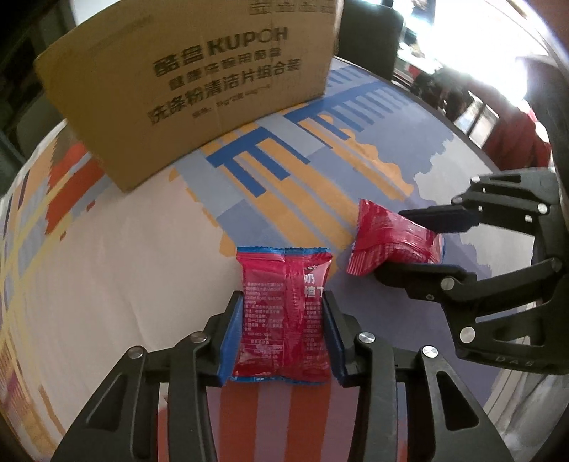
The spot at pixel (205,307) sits 12.2 centimeters from the camera.
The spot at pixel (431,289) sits 8.5 centimeters from the camera.
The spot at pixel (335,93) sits 20.7 centimeters from the camera.
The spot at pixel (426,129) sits 19.3 centimeters from the camera.
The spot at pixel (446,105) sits 28.6 centimeters from the camera.
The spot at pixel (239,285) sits 12.7 centimeters from the camera.
